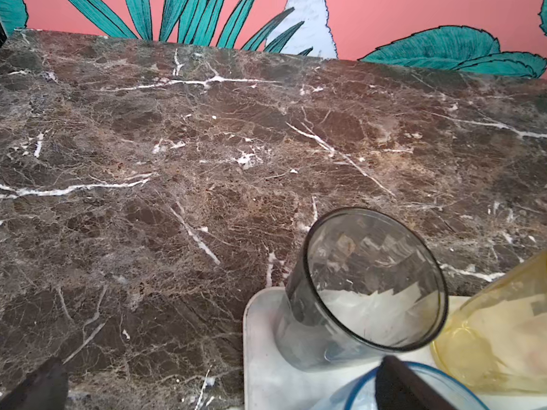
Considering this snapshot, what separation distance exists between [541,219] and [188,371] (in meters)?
0.459

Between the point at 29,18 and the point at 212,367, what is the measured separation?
594mm

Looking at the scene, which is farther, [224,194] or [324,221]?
[224,194]

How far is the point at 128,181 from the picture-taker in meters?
0.360

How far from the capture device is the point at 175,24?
1.686ft

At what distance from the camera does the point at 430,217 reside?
428mm

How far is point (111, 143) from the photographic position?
384 mm

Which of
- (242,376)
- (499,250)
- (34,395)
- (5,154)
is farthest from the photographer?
(499,250)

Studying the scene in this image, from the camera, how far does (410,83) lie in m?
0.583

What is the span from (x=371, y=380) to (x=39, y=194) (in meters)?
0.361

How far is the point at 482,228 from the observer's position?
435 millimetres

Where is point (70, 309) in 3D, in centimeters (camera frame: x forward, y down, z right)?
(27.4, 9.2, -19.1)

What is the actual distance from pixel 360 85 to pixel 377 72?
55 millimetres

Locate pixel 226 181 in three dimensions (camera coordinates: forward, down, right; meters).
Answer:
(0.392, -0.028, -0.061)

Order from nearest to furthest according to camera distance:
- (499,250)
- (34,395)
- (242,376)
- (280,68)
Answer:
(34,395) < (242,376) < (499,250) < (280,68)

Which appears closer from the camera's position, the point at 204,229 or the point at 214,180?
the point at 204,229

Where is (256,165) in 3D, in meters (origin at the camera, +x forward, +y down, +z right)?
(0.416, -0.049, -0.025)

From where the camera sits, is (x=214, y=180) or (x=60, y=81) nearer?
(x=214, y=180)

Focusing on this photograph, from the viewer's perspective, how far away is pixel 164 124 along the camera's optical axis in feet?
1.377

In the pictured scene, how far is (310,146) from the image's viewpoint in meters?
0.453

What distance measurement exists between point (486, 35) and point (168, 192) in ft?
1.956

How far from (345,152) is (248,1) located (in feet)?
0.920

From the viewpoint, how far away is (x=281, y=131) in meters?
0.457
